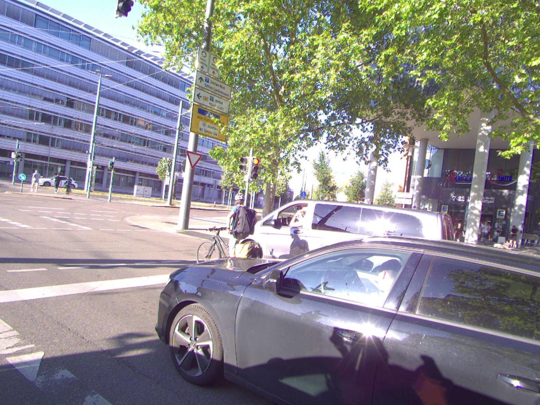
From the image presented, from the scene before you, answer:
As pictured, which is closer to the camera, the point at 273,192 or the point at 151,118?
the point at 273,192

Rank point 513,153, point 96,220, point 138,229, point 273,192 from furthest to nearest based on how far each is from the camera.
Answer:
point 273,192
point 96,220
point 138,229
point 513,153

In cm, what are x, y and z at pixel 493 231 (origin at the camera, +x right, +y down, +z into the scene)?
(2075, 252, 2947)

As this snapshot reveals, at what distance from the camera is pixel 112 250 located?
8.53 metres

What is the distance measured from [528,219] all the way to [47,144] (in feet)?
213

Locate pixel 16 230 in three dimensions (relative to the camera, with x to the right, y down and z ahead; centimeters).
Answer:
(-698, 75, 969)

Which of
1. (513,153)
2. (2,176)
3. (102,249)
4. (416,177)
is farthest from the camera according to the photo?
(2,176)

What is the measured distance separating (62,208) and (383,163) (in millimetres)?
18033

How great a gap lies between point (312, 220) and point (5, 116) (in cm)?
5929

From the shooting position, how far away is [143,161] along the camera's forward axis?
66.9 m

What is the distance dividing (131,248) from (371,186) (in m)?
24.7

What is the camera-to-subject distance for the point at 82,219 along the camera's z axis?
1501 centimetres

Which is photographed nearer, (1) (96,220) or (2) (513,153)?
(2) (513,153)

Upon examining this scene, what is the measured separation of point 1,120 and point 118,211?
41988mm

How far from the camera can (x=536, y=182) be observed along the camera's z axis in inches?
1247

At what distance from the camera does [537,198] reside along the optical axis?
104 feet

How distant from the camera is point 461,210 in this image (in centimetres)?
3690

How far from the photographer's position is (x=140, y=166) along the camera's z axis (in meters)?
66.3

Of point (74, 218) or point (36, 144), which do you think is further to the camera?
point (36, 144)

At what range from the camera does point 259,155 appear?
53.5 ft

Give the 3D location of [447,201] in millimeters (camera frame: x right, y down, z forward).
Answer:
(18566, -88, 33671)

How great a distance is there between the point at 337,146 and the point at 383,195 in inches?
1470

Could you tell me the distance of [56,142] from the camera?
55546mm
